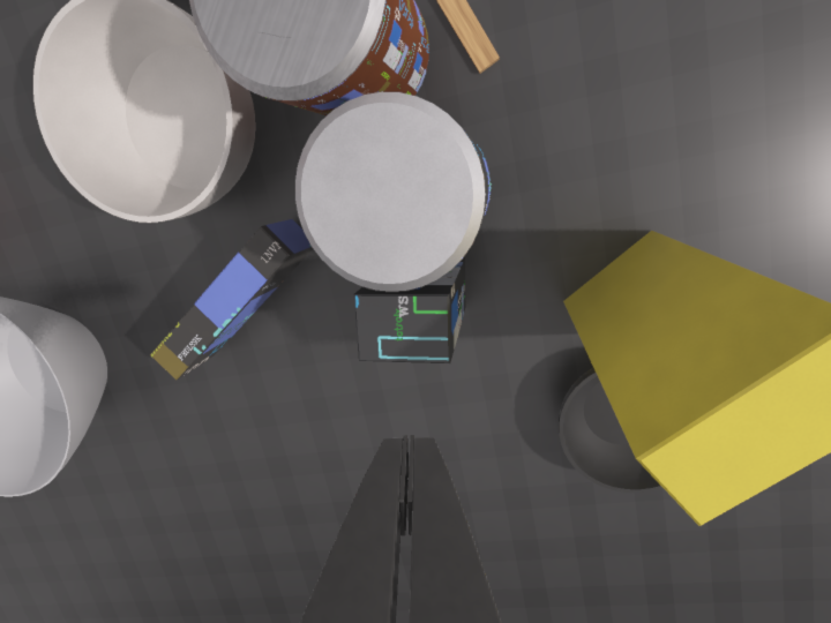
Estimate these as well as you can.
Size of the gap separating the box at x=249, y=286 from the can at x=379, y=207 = 0.041 meters
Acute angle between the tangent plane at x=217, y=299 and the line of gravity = 90°
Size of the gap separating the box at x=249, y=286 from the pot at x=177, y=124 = 0.028 meters
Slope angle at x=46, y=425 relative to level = 60°
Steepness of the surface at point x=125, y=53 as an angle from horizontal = 65°
